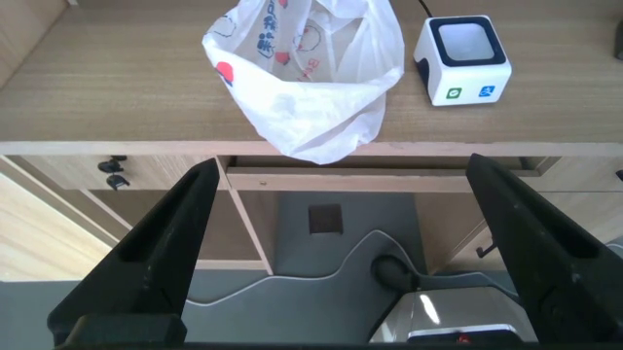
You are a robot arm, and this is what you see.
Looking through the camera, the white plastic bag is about 47.6 cm away.
